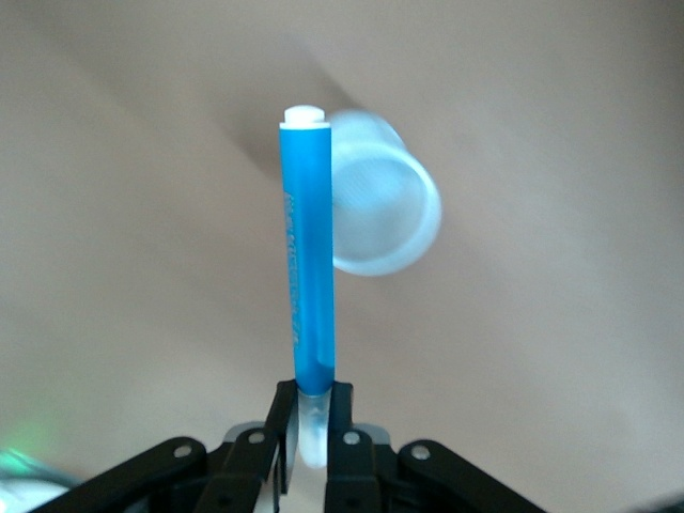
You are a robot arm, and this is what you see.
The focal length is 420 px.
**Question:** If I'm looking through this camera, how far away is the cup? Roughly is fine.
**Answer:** Roughly 34 cm.

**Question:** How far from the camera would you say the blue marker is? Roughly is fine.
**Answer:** Roughly 13 cm.

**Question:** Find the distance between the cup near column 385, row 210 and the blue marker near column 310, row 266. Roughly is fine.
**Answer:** Roughly 22 cm.

